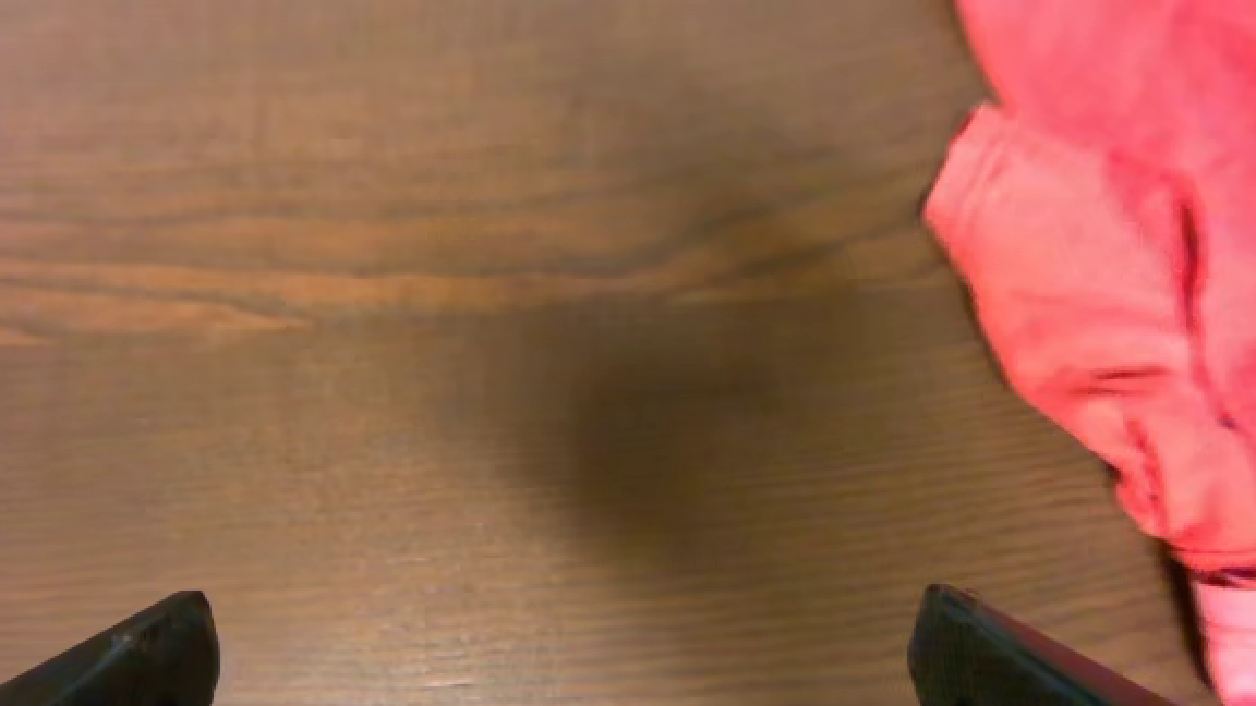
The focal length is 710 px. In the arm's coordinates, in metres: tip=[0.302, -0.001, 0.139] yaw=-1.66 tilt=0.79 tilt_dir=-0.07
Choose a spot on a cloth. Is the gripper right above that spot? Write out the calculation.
Cloth: at (1091, 210)
Spot straight below the gripper: (568, 652)
Offset right in the image ≈ 0.210 m
Offset up in the image ≈ 0.168 m
Image right, in the arm's axes = (cos(yaw), sin(yaw)) = (cos(-1.66), sin(-1.66)) = (-0.089, -0.996)
Image up, in the arm's axes = (-sin(yaw), cos(yaw)) = (0.996, -0.089)
Move = offset right × image right + offset up × image up = 0.210 × (-0.089, -0.996) + 0.168 × (0.996, -0.089) = (0.149, -0.224) m
Goal = tip + move = (0.302, -0.001) + (0.149, -0.224) = (0.451, -0.225) m
Distance to move = √(0.149² + (-0.224)²) = 0.269 m
Lined up (within 0.02 m)? 0.269 ≥ 0.02, so no
